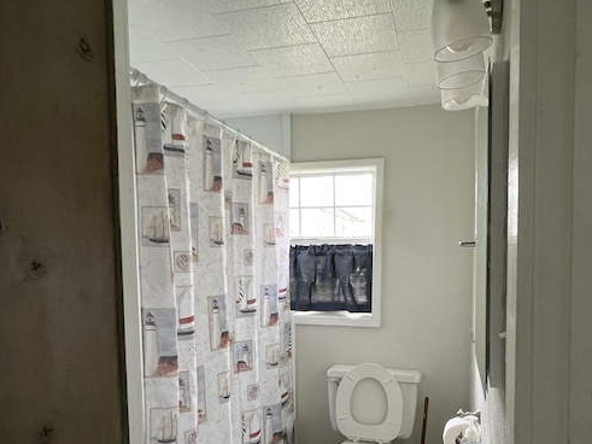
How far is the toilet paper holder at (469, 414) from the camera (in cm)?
149.7
